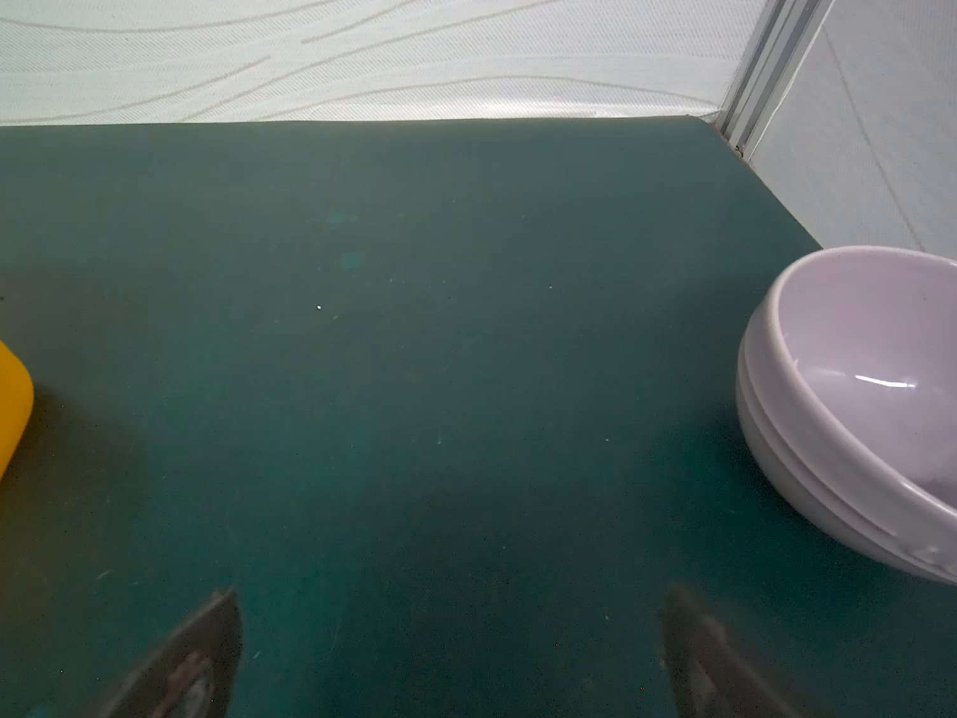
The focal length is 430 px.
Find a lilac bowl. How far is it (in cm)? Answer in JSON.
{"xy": [875, 408], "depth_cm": 18.0}
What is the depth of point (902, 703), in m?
0.142
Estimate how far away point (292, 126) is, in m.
0.377
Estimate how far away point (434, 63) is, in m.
0.361
